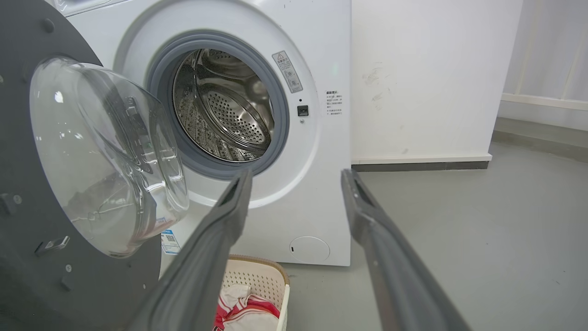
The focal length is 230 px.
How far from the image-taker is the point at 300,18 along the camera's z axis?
1.272 ft

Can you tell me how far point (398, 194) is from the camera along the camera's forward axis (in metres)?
0.97

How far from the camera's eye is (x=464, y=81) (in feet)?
2.98

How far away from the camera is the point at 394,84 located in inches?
37.94

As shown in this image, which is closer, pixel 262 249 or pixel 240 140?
pixel 262 249

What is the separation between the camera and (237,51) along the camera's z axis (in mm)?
443

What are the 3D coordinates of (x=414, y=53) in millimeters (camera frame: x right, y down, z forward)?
(484, -436, 897)

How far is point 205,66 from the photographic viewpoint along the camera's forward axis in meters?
0.84

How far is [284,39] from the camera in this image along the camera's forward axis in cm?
42.1

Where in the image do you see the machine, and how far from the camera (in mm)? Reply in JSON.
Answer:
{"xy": [321, 138], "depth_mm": 481}

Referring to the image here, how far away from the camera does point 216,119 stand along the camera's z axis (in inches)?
36.65

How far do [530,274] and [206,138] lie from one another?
108.2 centimetres

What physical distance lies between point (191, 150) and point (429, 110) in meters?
0.97

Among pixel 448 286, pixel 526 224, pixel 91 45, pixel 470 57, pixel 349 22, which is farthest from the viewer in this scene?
pixel 470 57

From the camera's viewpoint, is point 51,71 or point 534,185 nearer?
point 51,71

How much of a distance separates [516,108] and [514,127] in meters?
0.12

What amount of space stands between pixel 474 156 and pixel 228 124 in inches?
44.04

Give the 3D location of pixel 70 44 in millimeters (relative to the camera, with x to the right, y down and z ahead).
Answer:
(-310, -165, 305)
